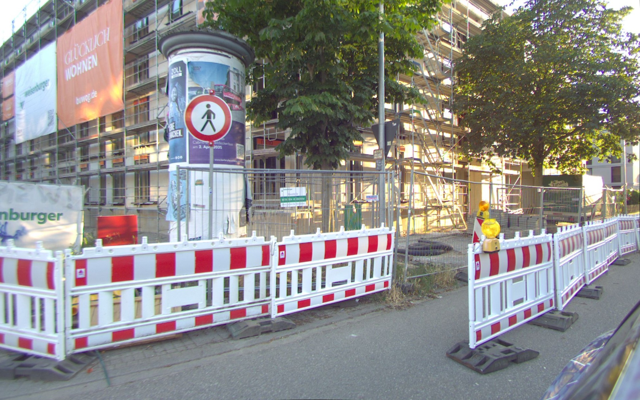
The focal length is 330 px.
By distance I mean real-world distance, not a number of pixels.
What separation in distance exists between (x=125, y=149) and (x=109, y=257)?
10874 mm

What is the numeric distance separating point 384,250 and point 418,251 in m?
1.02

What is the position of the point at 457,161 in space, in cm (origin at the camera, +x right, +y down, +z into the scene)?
(803, -191, 1872)

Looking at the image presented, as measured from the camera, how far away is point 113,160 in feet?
66.6

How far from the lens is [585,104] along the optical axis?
12.0 meters

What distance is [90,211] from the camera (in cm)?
2216

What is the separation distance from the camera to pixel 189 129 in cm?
425

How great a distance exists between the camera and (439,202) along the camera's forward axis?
1829cm

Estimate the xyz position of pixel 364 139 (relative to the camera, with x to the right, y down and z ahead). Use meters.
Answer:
(1.25, -1.41, 8.54)

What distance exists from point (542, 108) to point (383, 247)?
27.4ft

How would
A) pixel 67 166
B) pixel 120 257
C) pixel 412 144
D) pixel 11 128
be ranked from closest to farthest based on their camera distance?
pixel 120 257 < pixel 412 144 < pixel 67 166 < pixel 11 128

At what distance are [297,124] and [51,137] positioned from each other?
26614mm

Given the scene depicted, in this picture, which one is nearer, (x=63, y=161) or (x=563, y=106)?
(x=563, y=106)

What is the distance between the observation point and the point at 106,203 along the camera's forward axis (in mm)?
20915

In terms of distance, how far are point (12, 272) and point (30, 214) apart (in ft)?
4.87

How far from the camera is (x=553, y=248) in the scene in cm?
447

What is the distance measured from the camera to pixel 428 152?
15.7 meters

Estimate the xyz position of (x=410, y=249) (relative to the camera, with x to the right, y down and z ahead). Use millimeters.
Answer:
(2684, 1466, 9415)

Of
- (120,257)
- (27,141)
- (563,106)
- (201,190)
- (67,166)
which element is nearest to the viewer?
(201,190)

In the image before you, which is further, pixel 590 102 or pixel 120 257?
pixel 590 102

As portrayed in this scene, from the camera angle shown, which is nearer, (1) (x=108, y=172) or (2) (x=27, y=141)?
(1) (x=108, y=172)

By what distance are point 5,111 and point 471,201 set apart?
39271 mm

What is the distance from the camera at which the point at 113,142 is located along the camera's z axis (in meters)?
20.4
